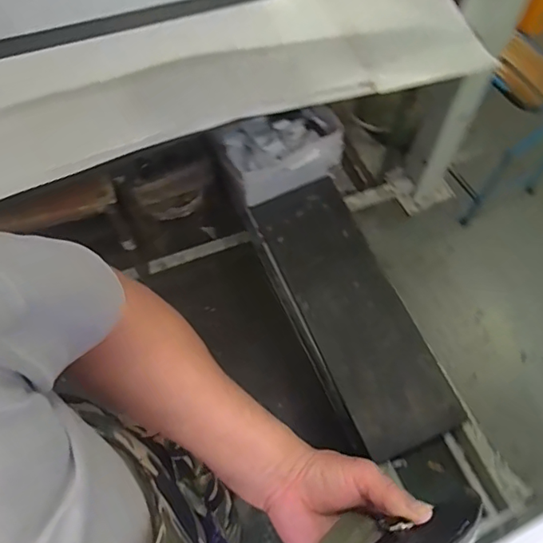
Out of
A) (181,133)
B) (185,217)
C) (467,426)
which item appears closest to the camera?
(181,133)

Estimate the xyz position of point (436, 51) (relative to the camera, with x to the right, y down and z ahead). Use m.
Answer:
(0.396, -0.527, 1.196)

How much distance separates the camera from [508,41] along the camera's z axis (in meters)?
1.260

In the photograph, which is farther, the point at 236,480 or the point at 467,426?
the point at 467,426

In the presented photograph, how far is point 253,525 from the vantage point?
1364 mm

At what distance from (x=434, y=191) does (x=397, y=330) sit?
748mm

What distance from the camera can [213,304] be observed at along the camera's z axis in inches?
63.39

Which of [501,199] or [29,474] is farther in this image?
[501,199]

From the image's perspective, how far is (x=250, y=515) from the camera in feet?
4.521

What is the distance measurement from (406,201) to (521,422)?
0.833 meters

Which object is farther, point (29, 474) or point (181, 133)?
point (181, 133)

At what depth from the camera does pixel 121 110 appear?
1.091m

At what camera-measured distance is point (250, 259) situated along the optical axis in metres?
1.633

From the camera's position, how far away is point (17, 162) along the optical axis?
1.111 meters

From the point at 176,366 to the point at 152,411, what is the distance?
0.130ft

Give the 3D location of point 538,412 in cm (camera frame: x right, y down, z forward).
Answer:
(79.3, 41.9, 145.6)

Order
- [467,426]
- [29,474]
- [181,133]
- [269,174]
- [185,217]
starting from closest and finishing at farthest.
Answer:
[29,474]
[181,133]
[467,426]
[269,174]
[185,217]

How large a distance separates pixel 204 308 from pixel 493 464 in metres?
0.924

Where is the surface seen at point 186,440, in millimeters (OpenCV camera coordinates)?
(-70, 139, 416)

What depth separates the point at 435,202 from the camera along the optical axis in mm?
1809

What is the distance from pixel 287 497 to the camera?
0.410 metres

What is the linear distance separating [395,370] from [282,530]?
0.868 m

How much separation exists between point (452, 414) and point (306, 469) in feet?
2.795
